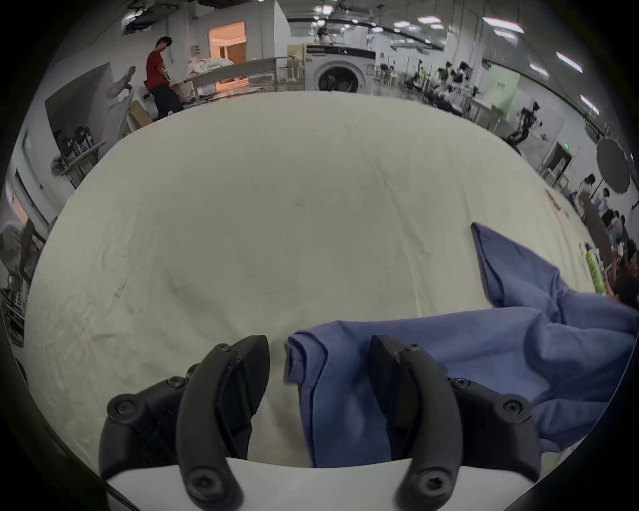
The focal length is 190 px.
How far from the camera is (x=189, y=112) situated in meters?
0.406

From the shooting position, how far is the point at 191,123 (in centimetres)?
32.3

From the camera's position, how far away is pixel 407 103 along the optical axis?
47.0cm

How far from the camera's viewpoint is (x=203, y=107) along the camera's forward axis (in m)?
0.418
